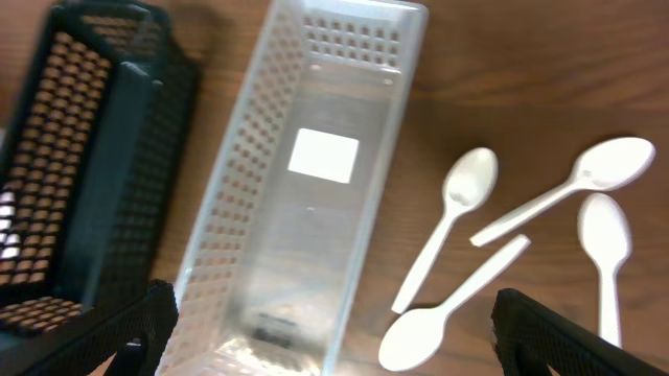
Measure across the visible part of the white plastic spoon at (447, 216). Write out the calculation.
Physical size ≈ 16.6 cm
Edges: (392, 306), (489, 150)
Size in pixels = √((489 − 392)² + (306 − 150)²) = 184 px
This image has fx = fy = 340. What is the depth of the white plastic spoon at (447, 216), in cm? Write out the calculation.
Depth = focal length × physical size / size in pixels = 340 × 16.6 / 184 = 30.7 cm
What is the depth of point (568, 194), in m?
0.303
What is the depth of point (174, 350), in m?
0.266
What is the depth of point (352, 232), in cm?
32.3
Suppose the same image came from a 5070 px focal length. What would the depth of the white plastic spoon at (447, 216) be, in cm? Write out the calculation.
Depth = focal length × physical size / size in pixels = 5070 × 16.6 / 184 = 457.4 cm
